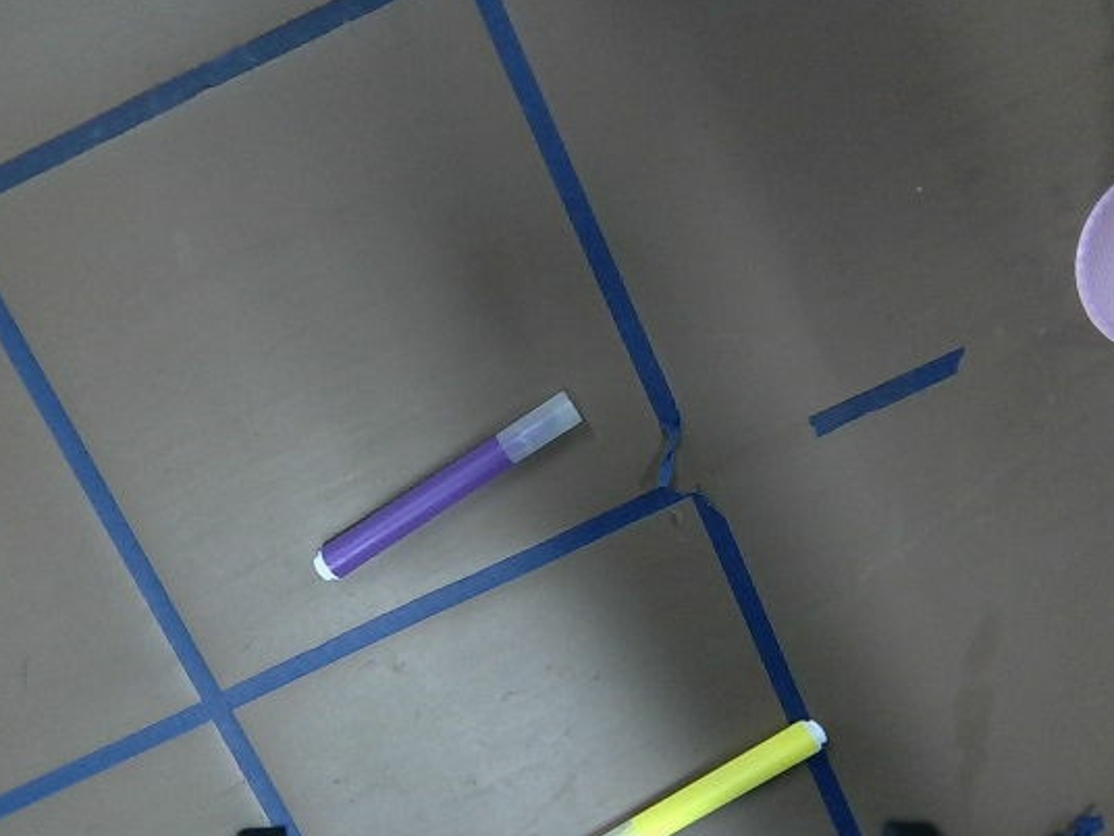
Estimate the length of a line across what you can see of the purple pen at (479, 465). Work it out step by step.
Physical size ≈ 13.3 cm
Opposite edges: (317, 571), (573, 404)
Size in the image = √((573 - 317)² + (571 - 404)²) = 306 px
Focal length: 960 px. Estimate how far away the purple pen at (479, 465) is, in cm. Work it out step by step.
Distance = focal length · physical size / size in the image = 960 · 13.3 / 306 = 41.7 cm
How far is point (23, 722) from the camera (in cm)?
43.5
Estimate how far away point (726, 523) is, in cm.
43.3
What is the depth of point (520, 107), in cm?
39.8
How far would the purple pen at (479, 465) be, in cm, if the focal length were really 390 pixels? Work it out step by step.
Distance = focal length · physical size / size in the image = 390 · 13.3 / 306 = 17.0 cm
